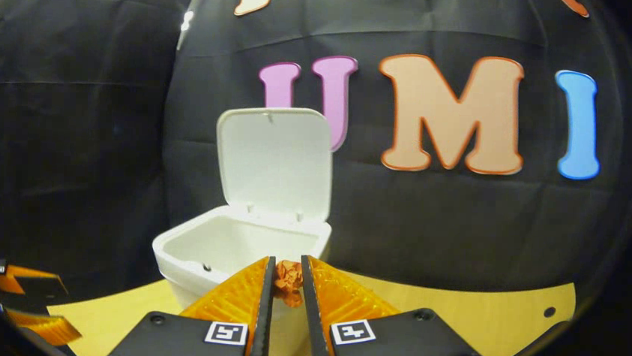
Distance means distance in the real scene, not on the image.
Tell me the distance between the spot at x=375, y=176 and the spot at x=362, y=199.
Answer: 7.5 cm
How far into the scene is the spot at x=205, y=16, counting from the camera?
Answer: 75.4 cm
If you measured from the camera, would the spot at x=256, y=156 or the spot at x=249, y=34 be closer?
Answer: the spot at x=256, y=156
